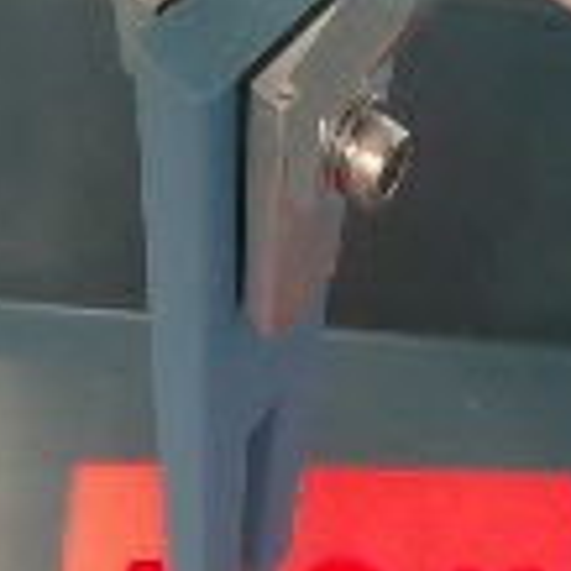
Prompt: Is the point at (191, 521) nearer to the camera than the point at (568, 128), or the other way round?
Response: The point at (191, 521).

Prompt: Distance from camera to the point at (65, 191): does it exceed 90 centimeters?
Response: No.

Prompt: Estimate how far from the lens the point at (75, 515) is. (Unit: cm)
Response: 34.9 centimeters.

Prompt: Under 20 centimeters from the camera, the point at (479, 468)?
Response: No.

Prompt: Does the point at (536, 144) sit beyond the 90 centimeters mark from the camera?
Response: No.

